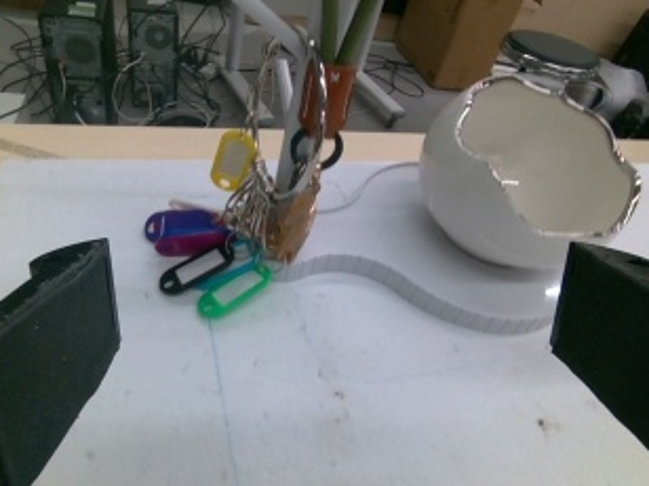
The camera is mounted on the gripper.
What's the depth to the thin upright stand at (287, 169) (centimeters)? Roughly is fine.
About 25 centimeters.

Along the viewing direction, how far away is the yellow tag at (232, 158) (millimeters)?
Roughly 273 millimeters.

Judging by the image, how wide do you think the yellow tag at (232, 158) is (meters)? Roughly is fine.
Somewhere near 0.02 meters.

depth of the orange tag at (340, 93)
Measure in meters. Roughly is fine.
Looks like 0.21 meters.

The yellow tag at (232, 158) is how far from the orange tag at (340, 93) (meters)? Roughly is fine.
~0.09 meters

